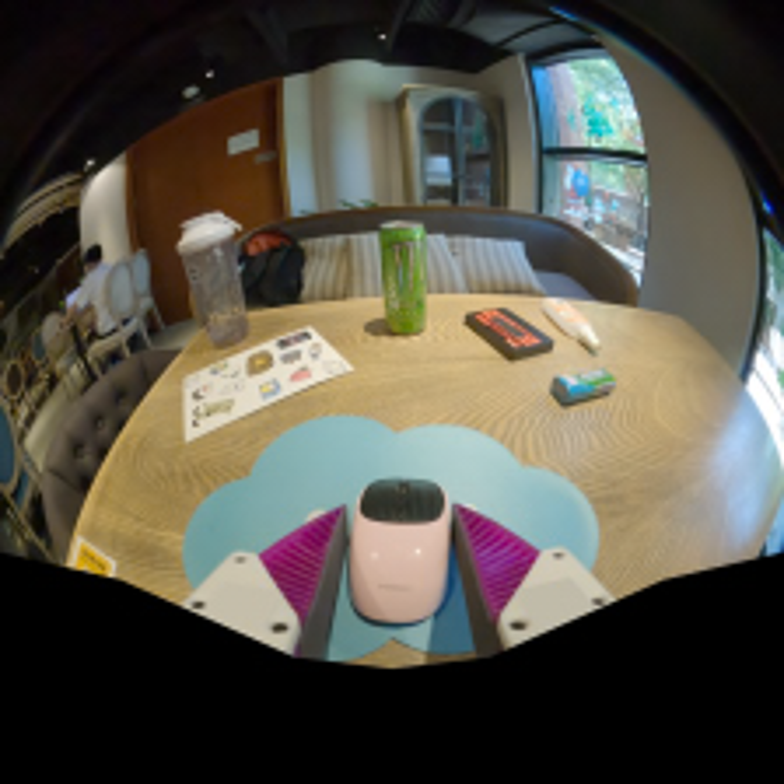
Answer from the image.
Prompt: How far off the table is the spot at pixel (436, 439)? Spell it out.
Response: zero centimetres

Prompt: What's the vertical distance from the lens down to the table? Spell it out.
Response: twenty centimetres

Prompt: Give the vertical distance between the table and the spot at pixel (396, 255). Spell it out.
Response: eleven centimetres

